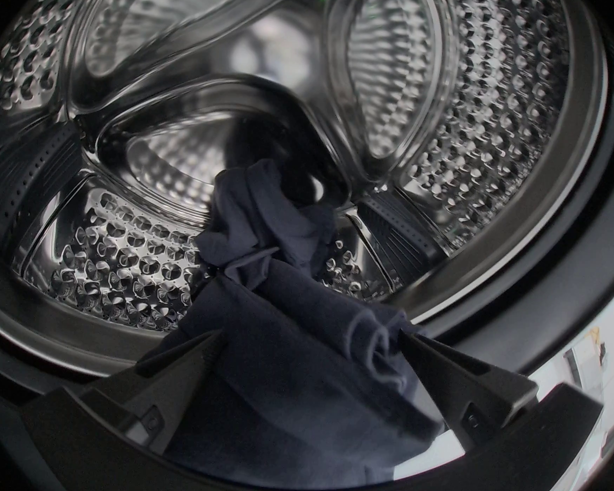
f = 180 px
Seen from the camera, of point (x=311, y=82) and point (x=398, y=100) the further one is point (x=398, y=100).
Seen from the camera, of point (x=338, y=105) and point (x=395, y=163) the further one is point (x=395, y=163).
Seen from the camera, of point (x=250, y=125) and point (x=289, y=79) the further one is point (x=250, y=125).
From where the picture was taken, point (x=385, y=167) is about 0.269 meters away.
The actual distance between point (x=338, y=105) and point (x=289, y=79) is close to 0.064 meters.
